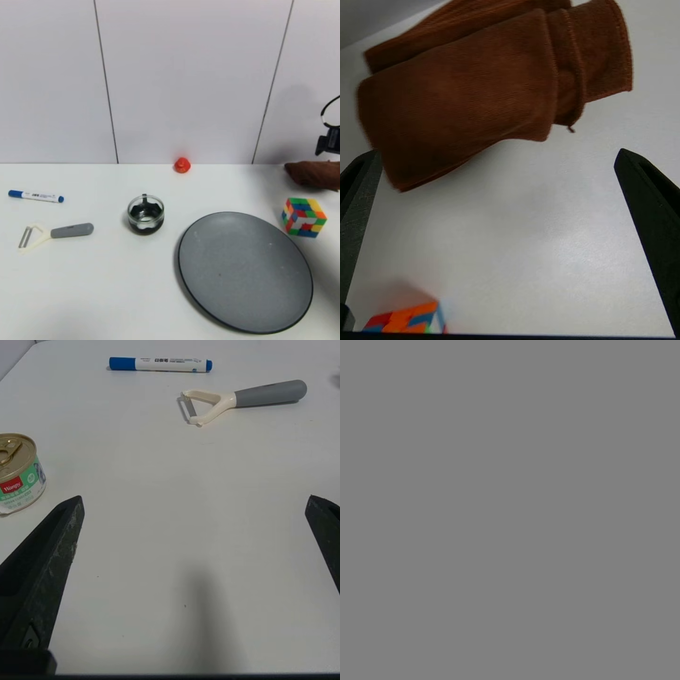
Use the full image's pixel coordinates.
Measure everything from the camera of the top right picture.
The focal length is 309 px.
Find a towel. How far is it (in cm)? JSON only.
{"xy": [473, 94], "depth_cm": 17.6}
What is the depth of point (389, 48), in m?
0.204
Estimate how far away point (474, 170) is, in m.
0.251
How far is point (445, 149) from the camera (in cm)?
18.2
